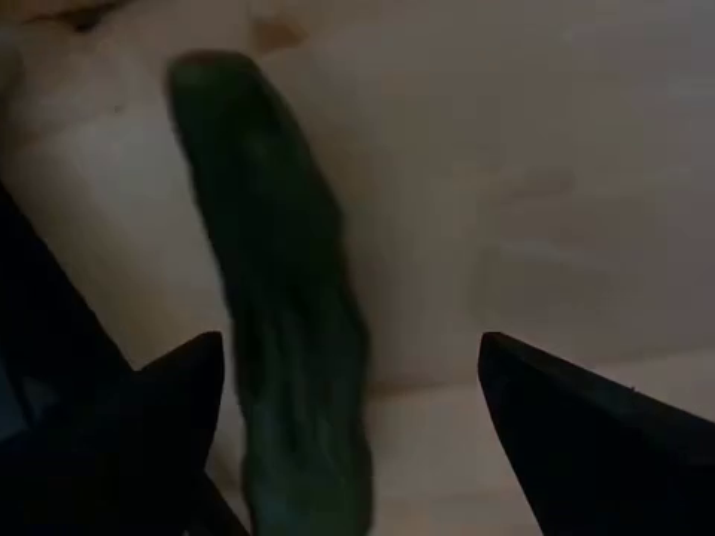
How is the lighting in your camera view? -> Very dim
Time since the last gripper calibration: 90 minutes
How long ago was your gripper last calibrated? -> It was last calibrated 90 minutes ago.
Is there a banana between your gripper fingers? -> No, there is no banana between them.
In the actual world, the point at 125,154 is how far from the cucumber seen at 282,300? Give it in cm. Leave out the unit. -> 4.7
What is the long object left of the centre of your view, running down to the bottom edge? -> A dark green cucumber
